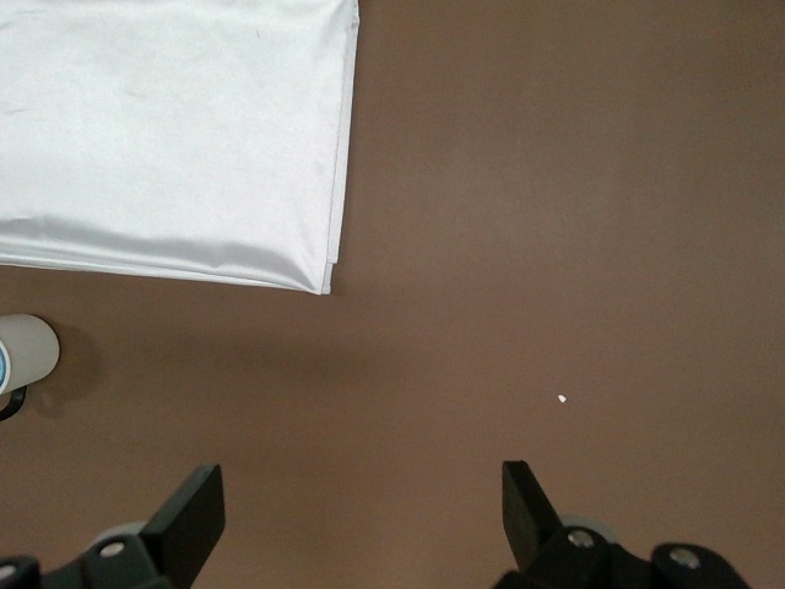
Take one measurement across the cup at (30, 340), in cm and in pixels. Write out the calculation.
Physical size ≈ 8.2 cm
Edges: (30, 315), (30, 383)
Size in the image = 383 − 315 = 68 px
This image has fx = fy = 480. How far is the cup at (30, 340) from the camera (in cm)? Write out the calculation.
Distance from the camera = focal length × physical size ÷ size in the image = 480 × 8.2 ÷ 68 = 57.9 cm
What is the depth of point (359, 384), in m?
0.59
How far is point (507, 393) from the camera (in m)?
0.58
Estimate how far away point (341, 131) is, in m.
0.55
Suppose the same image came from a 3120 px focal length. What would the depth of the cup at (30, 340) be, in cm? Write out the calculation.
Distance from the camera = focal length × physical size ÷ size in the image = 3120 × 8.2 ÷ 68 = 376.2 cm
